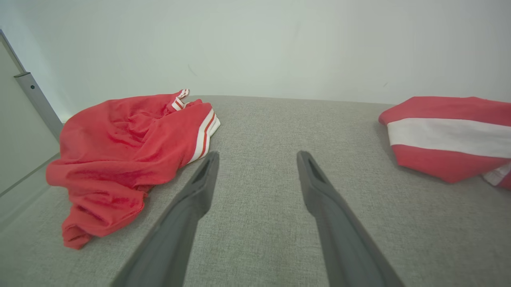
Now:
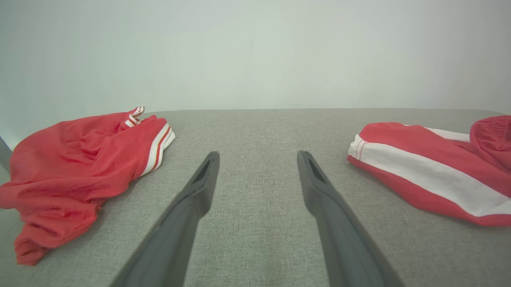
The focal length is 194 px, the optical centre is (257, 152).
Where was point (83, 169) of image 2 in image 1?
[130, 151]
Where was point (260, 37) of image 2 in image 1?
[313, 18]
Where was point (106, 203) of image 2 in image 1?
[153, 190]
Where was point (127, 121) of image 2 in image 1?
[173, 103]
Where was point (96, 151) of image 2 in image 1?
[144, 133]
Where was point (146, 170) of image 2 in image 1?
[193, 158]
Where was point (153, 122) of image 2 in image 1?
[199, 107]
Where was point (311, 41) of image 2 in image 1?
[372, 25]
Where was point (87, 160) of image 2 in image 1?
[134, 142]
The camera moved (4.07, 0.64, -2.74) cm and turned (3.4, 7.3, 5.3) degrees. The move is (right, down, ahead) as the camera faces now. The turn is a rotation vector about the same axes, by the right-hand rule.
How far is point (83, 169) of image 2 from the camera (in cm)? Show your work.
In image 1: (130, 151)
Lens distortion: too large to triangulate
Depth ≈ 25.2 cm
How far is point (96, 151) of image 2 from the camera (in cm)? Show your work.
In image 1: (144, 133)
Lens distortion: too large to triangulate
Depth ≈ 27.8 cm
